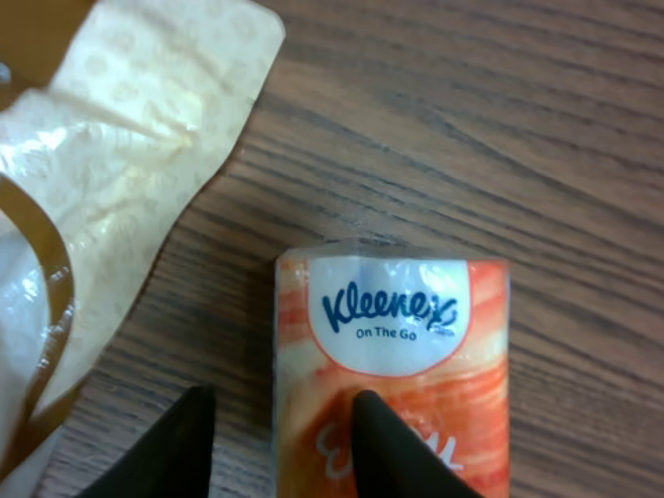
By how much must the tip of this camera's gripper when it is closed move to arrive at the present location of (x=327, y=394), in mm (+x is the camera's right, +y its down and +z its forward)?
(9, -5, -3)

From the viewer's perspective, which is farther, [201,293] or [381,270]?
[201,293]

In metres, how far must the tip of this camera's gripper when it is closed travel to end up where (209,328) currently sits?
0.035

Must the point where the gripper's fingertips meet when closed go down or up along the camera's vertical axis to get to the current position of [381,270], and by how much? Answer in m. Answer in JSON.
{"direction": "up", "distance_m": 0.030}

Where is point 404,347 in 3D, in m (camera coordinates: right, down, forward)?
(0.014, 0.020, 0.092)

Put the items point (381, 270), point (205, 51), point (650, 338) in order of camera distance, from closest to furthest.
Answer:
point (381, 270), point (205, 51), point (650, 338)

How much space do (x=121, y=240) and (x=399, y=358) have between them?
7.0cm

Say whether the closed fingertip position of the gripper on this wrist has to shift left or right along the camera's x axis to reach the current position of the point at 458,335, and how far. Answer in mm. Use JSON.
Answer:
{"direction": "right", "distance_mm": 35}

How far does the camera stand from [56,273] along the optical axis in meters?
0.098

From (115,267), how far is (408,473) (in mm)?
82

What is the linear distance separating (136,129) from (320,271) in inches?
2.12

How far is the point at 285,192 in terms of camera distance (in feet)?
0.399

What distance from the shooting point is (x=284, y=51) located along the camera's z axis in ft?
0.404

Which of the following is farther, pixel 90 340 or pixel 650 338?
pixel 650 338

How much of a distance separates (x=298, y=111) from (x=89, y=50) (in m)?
0.054

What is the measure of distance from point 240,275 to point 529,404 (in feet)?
0.283

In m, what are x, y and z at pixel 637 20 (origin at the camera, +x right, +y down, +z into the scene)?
(0.087, -0.066, 0.137)

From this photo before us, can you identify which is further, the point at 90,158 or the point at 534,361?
the point at 534,361

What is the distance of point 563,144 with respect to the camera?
0.132 metres

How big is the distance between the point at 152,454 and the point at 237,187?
0.242ft

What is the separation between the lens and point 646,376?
0.133 metres

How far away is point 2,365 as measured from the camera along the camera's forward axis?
0.096 m

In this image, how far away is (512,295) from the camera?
12.9 cm

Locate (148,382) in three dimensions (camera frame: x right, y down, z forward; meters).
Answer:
(-0.049, 0.035, 0.115)

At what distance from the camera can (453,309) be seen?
0.093 m

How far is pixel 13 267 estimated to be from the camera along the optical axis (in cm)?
9.3

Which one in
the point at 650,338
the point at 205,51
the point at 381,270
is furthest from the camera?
the point at 650,338
